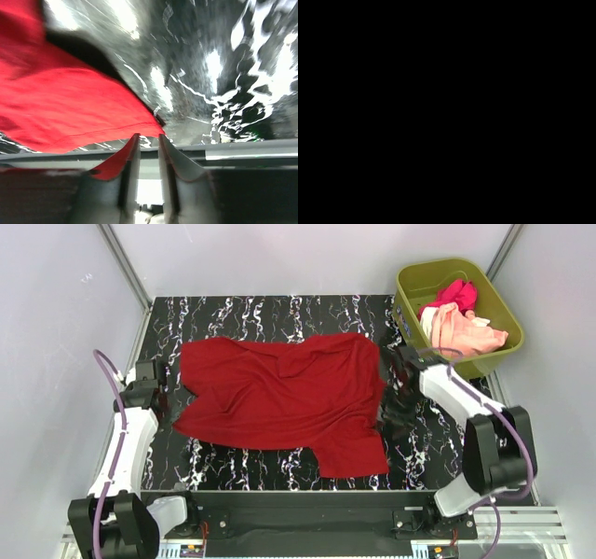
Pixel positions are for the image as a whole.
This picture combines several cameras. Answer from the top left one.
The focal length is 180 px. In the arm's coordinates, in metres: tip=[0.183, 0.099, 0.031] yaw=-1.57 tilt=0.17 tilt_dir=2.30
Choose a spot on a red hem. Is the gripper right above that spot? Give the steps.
Red hem: pixel (117, 133)
Where the gripper would land: (152, 109)
Offset right in the picture ≈ -0.040 m
Offset up in the picture ≈ -0.051 m
Picture right, in the arm's axes = (cos(yaw), sin(yaw)) = (cos(-1.57), sin(-1.57)) = (0.001, -1.000)
Picture up, in the arm's axes = (-sin(yaw), cos(yaw)) = (1.000, 0.001)
Move = offset right × picture right + offset up × picture up = -0.040 × (0.001, -1.000) + (-0.051) × (1.000, 0.001) = (-0.051, 0.040) m
Target = tip + move = (0.183, 0.099) + (-0.051, 0.040) = (0.132, 0.139) m
Distance to move = √((-0.051)² + 0.040²) = 0.065 m
Lined up (within 0.02 m)? 0.065 ≥ 0.02, so no
